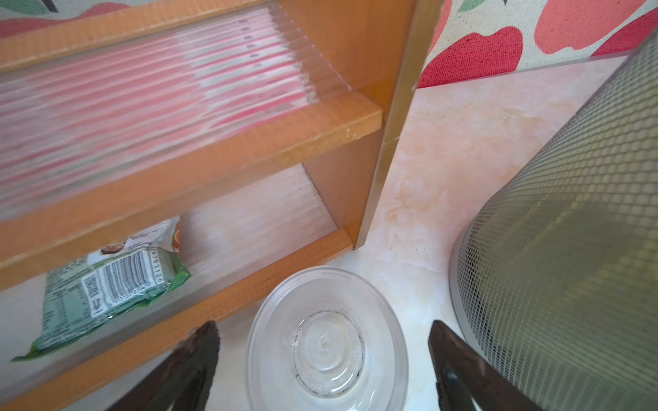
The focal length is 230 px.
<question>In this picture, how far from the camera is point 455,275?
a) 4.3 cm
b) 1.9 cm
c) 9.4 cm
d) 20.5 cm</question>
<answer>d) 20.5 cm</answer>
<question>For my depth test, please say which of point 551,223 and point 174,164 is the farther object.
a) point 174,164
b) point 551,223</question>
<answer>b) point 551,223</answer>
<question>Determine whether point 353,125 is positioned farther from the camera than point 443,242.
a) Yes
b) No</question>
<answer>b) No</answer>
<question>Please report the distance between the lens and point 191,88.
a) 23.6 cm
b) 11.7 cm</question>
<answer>b) 11.7 cm</answer>
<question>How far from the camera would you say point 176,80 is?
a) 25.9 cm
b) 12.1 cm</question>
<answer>b) 12.1 cm</answer>
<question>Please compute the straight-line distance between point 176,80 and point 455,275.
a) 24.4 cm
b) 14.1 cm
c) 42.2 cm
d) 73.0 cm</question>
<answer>a) 24.4 cm</answer>
